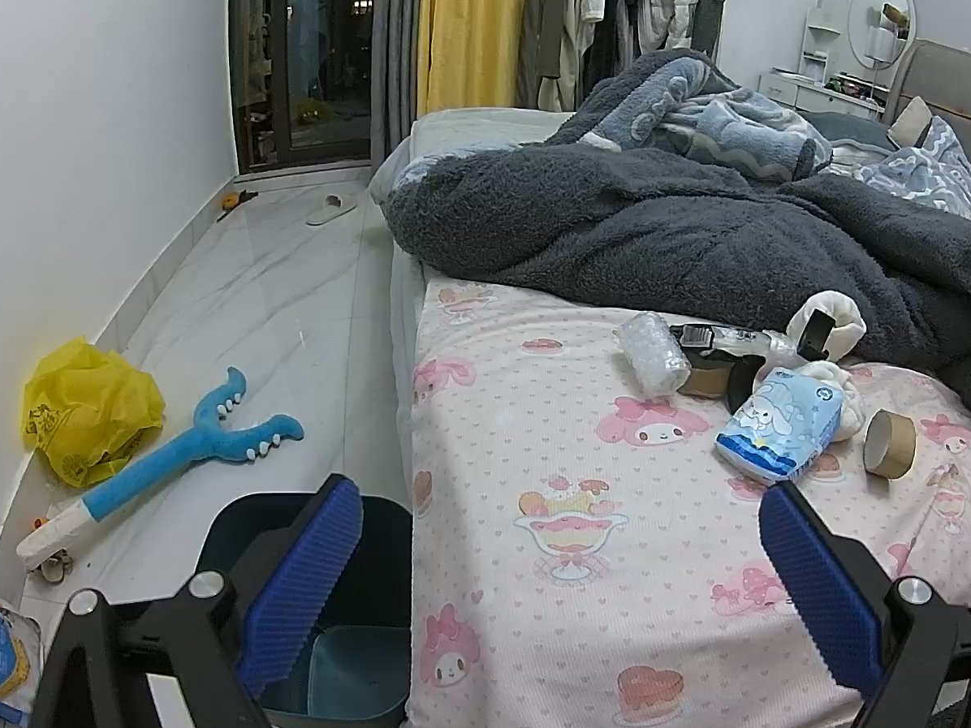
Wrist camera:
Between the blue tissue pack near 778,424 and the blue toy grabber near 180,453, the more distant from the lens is the blue toy grabber.
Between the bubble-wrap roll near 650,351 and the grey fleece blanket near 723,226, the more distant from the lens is the grey fleece blanket.
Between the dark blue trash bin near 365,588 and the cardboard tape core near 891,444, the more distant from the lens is the dark blue trash bin.
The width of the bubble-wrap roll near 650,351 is 0.036 m.
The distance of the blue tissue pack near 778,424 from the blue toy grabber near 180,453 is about 0.939 m.
